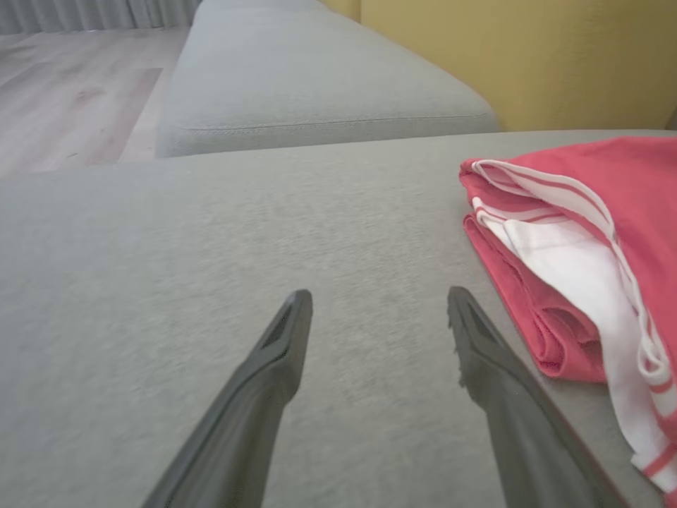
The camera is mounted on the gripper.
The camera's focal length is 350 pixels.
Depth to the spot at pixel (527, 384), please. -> I'd estimate 6.7 cm.
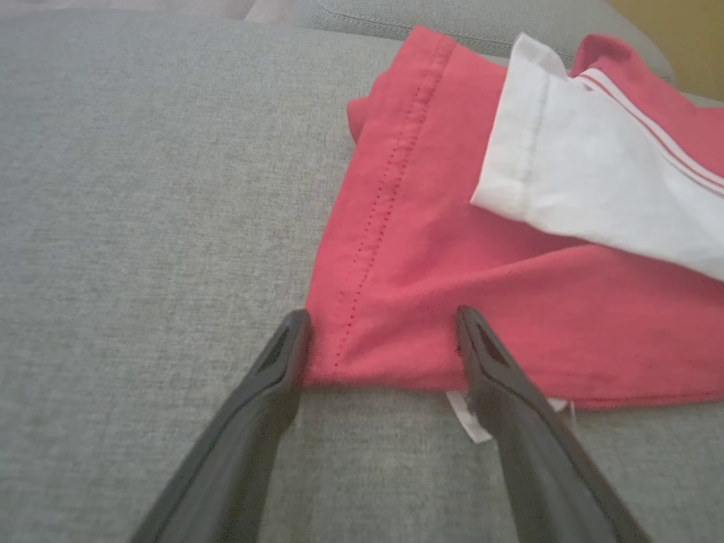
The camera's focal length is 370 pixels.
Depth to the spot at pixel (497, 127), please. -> I'd estimate 12.5 cm.
